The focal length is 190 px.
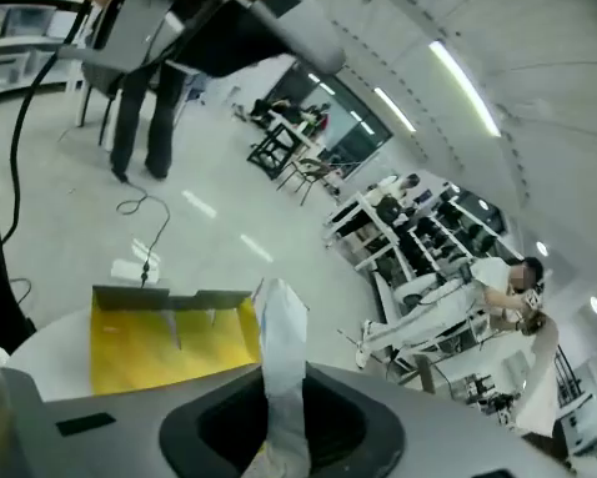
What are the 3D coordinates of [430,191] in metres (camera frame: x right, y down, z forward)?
(4.122, -1.588, 5.347)

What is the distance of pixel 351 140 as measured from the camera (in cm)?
509.4

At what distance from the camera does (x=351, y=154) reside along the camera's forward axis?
17.225 feet

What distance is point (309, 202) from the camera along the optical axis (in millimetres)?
3295

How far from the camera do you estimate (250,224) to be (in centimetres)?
171.5

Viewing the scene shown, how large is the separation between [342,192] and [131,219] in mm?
5515

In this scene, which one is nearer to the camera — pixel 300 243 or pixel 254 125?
pixel 300 243

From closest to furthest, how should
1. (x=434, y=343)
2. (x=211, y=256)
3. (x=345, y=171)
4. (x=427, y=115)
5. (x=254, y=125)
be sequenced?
(x=211, y=256)
(x=434, y=343)
(x=427, y=115)
(x=254, y=125)
(x=345, y=171)

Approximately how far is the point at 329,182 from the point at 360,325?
4541 mm

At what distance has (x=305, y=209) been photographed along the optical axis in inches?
117.08

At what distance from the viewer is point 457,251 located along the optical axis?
1952mm

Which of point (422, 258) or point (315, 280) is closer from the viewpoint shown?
point (315, 280)

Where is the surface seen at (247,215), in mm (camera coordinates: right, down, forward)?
(-482, -234, 1783)

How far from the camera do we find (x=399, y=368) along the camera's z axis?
191.2cm

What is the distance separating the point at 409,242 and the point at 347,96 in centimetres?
428.6

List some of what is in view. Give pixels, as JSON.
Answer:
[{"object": "crumpled paper", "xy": [284, 350]}, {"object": "yellow box", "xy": [167, 346]}]

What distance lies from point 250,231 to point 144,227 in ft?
2.828

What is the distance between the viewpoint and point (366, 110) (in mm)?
4663
